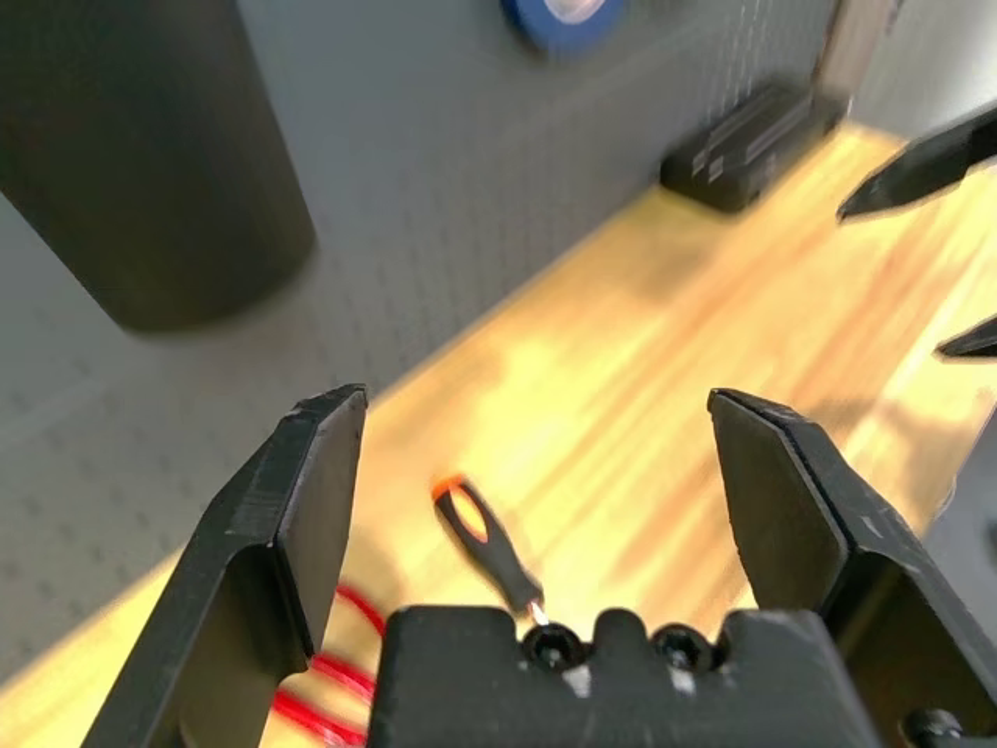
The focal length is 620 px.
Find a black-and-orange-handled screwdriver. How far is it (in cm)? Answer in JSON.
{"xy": [461, 507], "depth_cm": 33.4}
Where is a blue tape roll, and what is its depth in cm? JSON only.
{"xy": [563, 27], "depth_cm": 33.5}
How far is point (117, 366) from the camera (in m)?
0.258
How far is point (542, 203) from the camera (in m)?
0.418
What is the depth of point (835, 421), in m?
0.359
